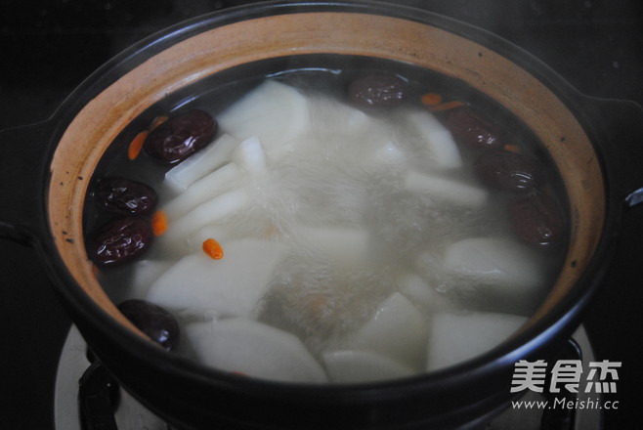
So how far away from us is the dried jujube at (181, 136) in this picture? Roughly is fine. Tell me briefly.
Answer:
Looks like 15 inches.
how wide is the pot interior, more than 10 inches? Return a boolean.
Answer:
false
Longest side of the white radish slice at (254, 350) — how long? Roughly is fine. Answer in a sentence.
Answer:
I'd put the white radish slice at (254, 350) at 2 inches.
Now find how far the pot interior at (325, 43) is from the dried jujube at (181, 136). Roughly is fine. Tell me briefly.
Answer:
Estimated: 3 inches.
